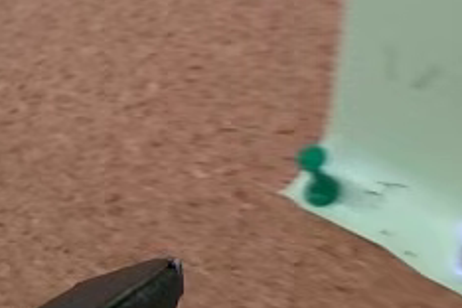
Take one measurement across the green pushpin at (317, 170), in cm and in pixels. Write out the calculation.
True size ≈ 1.4 cm
Endpoints: (312, 147), (325, 207)
Apparent size = √((325 − 312)² + (207 − 147)²) = 61 px
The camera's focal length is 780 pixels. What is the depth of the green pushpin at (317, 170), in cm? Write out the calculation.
Distance from the camera = focal length × true size ÷ apparent size = 780 × 1.4 ÷ 61 = 17.9 cm
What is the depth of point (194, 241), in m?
0.166
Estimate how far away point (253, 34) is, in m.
0.209
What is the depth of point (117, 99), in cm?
19.5
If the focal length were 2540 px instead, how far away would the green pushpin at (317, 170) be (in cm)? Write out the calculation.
Distance from the camera = focal length × true size ÷ apparent size = 2540 × 1.4 ÷ 61 = 58.3 cm
